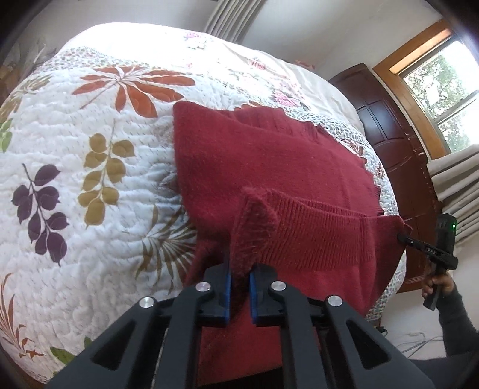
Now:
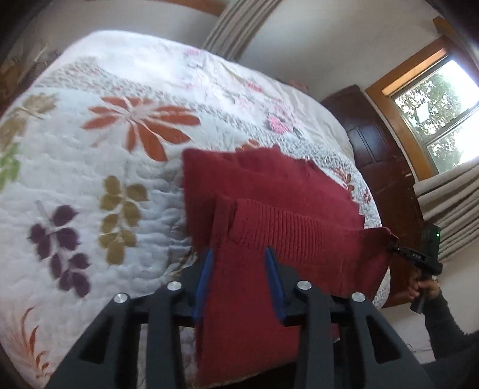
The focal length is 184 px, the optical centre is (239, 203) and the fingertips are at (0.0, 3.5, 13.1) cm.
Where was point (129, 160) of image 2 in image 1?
[116, 118]
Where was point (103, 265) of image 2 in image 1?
[81, 226]
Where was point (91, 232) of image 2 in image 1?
[71, 190]
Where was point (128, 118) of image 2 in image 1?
[118, 81]
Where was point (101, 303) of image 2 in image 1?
[77, 268]
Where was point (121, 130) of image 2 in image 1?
[110, 92]
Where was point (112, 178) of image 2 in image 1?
[98, 136]
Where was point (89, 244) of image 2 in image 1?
[68, 203]
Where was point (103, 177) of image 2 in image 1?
[89, 136]
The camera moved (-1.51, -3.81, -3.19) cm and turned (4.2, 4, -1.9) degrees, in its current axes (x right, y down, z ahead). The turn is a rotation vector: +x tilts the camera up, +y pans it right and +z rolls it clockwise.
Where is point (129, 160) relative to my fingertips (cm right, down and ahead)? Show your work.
Same point in image 1: (116, 118)
Lens distortion: too large to triangulate
Estimated depth ≈ 18.5 cm
Right of the camera ≈ -13.1 cm
Down from the camera ≈ -5.1 cm
From the fingertips = (right, down, depth) - fingertips = (-13.1, -5.1, 18.5) - (0.0, 3.5, 13.1) = (-13.1, -8.6, 5.4) cm
Would the fingertips close on that exact spot? no
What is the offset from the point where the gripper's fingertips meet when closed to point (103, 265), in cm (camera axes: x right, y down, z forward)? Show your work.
Same point in image 1: (81, 226)
Lens distortion: too large to triangulate
Estimated depth ≈ 13.6 cm
Right of the camera ≈ -13.4 cm
Down from the camera ≈ 6.1 cm
From the fingertips = (right, down, depth) - fingertips = (-13.4, 6.1, 13.6) - (0.0, 3.5, 13.1) = (-13.4, 2.6, 0.5) cm
Would the fingertips close on that exact spot? no
